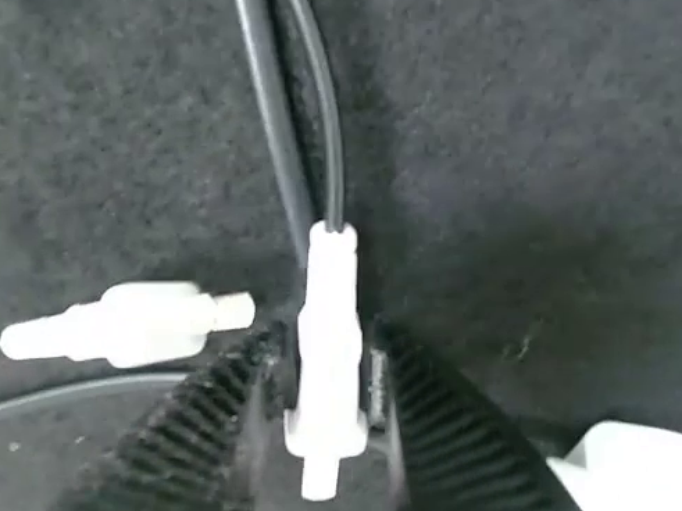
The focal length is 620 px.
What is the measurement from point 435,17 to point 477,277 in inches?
1.80

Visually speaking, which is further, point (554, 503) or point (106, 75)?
point (106, 75)

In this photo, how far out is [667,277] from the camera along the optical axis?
0.109 metres

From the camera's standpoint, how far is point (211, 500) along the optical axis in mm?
86

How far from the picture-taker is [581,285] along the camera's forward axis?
0.366 feet

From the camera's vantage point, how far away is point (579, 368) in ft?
0.396

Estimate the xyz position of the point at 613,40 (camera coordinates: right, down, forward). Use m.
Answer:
(0.040, -0.031, 0.091)

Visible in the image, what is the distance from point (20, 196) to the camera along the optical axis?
4.65 inches

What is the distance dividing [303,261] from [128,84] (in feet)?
0.136

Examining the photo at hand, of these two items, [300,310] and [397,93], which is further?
[300,310]

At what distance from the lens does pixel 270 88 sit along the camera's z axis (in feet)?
0.323

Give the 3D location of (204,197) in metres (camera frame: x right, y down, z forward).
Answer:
(-0.024, -0.010, 0.113)

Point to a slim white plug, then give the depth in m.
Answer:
(327,283), 0.105 m

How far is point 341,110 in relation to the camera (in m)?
0.102

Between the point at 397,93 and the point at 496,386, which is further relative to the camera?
the point at 496,386

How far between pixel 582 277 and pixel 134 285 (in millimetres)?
81

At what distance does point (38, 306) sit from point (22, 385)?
0.081 ft

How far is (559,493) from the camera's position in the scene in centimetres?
8.5
